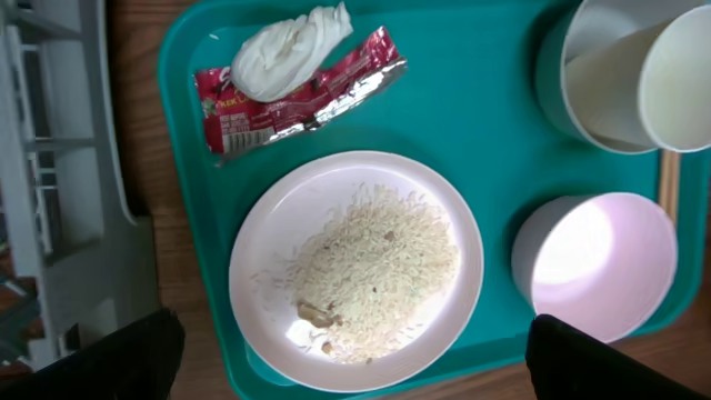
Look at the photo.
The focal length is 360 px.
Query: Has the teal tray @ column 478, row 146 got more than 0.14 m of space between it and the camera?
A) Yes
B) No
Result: A) Yes
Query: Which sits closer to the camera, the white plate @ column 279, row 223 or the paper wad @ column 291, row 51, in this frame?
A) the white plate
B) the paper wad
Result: B) the paper wad
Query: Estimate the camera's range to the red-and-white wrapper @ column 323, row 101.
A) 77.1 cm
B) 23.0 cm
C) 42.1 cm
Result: B) 23.0 cm
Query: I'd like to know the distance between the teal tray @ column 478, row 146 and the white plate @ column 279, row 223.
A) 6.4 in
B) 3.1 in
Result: A) 6.4 in
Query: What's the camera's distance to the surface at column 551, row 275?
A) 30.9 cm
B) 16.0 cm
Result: A) 30.9 cm
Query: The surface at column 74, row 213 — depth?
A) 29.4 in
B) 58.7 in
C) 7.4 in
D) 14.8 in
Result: C) 7.4 in
